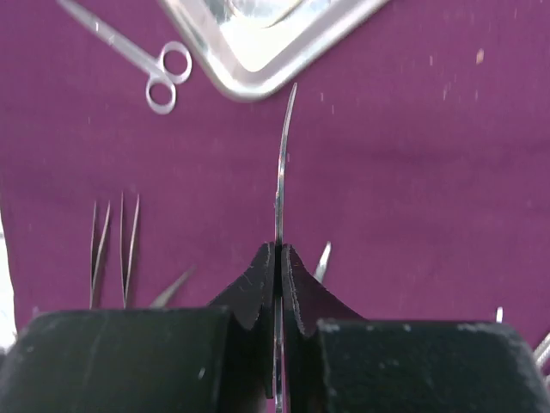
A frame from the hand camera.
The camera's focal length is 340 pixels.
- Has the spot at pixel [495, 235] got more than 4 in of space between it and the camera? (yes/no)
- yes
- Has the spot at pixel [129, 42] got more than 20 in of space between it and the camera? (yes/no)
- no
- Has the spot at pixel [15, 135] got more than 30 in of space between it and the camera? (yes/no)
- no
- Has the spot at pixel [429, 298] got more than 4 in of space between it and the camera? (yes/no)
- yes
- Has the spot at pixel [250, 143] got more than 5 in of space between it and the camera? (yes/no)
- yes
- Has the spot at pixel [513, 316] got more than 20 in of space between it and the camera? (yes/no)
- no
